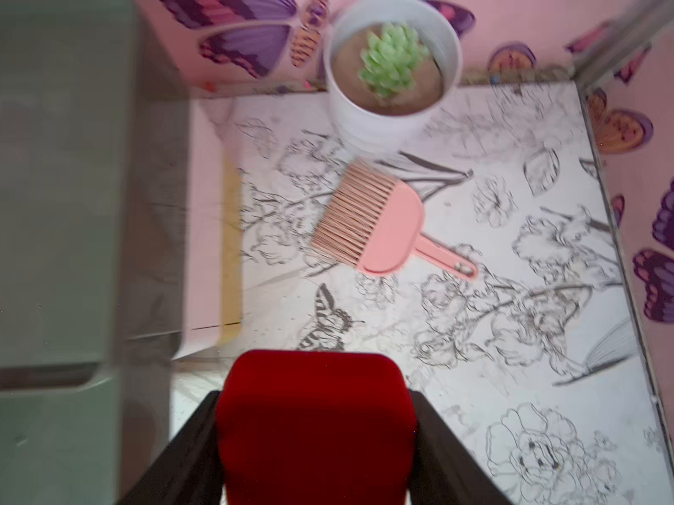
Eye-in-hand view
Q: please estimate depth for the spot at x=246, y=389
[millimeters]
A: 74
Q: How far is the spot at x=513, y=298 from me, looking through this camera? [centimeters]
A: 35.4
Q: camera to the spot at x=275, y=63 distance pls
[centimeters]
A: 38.3
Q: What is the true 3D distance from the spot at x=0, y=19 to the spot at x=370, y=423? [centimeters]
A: 27.1
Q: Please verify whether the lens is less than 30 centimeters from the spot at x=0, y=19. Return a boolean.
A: True
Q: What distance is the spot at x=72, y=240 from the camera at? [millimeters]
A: 131
